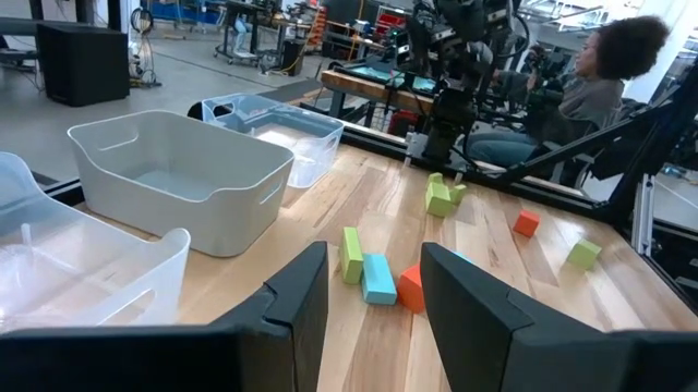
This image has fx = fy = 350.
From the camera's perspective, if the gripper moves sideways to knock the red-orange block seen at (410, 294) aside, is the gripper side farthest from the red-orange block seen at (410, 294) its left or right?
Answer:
Left
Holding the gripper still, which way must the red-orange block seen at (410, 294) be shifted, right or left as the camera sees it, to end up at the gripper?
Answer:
Left
